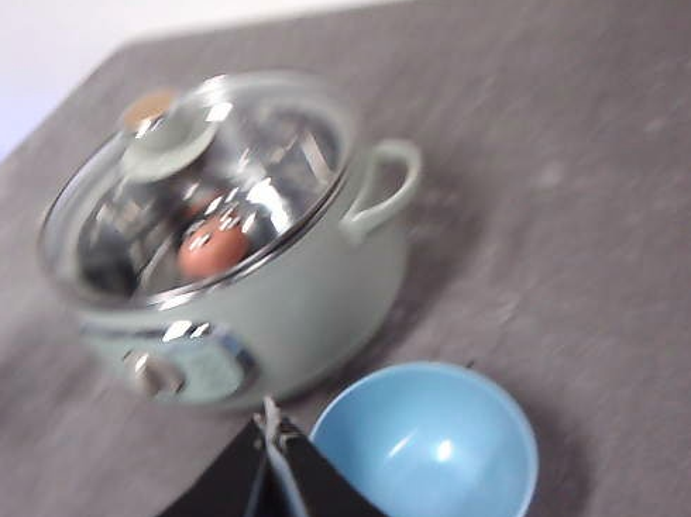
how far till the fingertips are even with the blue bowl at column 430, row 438 For the fingertips to be even with the blue bowl at column 430, row 438, the arm must advance 211 mm.
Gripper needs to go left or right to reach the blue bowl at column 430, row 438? In the photo, the blue bowl at column 430, row 438 is found to the right of the gripper.
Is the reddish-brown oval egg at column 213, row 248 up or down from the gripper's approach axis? In the gripper's frame, the vertical direction toward the reddish-brown oval egg at column 213, row 248 is down.
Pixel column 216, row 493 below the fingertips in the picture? Yep.
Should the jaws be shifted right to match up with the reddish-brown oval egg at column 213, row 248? nope
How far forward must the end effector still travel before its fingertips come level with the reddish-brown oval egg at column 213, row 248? The gripper's remaining advance to be level with the reddish-brown oval egg at column 213, row 248 is 339 mm.
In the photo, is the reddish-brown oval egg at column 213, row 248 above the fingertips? Yep.
